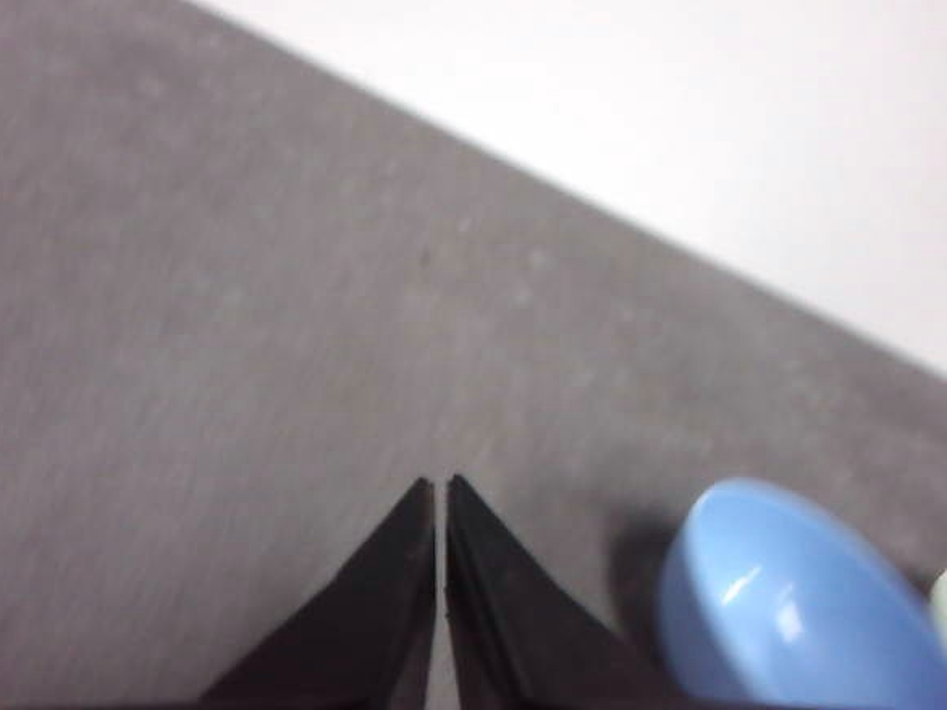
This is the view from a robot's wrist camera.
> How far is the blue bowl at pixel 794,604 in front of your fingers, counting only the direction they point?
16.8 centimeters ahead.
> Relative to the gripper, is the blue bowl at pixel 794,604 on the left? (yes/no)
no
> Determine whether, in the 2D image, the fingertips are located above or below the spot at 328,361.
In the 2D image, the fingertips are below the spot at 328,361.
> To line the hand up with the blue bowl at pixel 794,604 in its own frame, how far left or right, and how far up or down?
Shift 16.1 centimeters to the right and 17.0 centimeters down.
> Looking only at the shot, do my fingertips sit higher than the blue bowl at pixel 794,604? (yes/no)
Yes.
